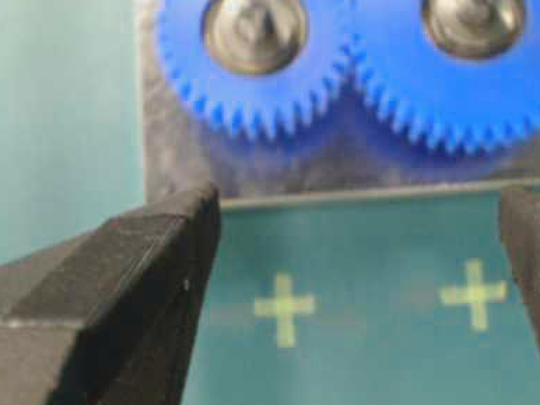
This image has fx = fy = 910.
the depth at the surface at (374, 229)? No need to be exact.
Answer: About 34 cm
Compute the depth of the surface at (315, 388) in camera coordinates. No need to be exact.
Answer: About 33 cm
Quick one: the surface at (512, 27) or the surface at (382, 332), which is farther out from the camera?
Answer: The surface at (382, 332)
